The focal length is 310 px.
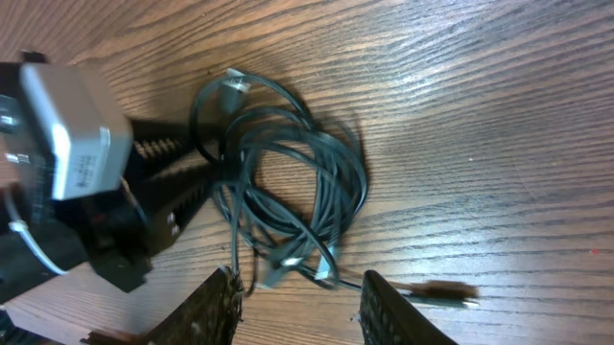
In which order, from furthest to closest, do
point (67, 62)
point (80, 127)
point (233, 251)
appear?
point (67, 62) > point (233, 251) > point (80, 127)

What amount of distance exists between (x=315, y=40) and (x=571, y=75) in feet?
0.415

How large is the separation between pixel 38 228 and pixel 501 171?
23.7 cm

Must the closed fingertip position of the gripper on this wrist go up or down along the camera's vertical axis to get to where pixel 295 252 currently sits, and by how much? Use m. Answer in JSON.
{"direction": "down", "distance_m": 0.028}

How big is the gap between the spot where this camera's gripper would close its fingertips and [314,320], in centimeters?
19.2

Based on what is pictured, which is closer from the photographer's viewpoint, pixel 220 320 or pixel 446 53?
pixel 220 320

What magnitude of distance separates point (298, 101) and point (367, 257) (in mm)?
117

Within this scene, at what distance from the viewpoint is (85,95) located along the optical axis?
0.120 metres

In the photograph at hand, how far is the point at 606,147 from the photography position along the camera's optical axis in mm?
140

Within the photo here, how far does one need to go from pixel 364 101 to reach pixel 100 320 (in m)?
0.537

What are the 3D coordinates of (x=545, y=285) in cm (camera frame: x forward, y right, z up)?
(17.1, 13.4, -6.3)

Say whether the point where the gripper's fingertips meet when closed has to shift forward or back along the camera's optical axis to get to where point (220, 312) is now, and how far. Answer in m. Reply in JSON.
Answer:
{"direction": "back", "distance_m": 0.024}

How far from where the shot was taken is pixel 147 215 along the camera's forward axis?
165 millimetres

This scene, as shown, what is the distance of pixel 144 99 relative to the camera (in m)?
0.267

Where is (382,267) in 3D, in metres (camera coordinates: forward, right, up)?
(0.215, 0.054, -0.067)

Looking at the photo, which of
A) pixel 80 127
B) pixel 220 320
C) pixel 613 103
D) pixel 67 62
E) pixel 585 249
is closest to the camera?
pixel 220 320

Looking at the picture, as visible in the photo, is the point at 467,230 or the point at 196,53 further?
the point at 196,53

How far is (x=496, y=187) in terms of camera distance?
16.6 cm

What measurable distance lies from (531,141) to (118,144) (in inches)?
7.55

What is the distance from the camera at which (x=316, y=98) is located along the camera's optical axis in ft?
0.642

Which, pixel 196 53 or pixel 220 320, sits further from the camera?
pixel 196 53

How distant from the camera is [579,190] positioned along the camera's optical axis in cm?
15.0

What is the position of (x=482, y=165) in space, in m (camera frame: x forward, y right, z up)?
(0.166, 0.095, 0.003)

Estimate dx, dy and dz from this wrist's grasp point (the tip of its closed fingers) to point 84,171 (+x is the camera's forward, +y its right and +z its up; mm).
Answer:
(37, -94, 35)

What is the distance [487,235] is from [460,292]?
1.77 inches

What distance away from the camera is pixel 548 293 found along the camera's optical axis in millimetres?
172

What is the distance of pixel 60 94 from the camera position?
11.3cm
